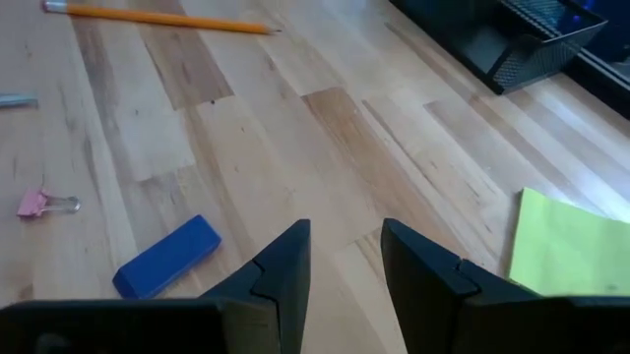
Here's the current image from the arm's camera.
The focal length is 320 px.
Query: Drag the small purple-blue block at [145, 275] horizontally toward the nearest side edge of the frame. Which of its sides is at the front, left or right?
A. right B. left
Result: B
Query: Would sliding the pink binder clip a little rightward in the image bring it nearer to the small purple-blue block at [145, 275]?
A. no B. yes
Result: B
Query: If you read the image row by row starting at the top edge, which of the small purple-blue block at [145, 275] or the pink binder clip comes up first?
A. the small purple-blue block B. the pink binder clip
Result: B
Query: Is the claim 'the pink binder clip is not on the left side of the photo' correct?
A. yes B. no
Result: B
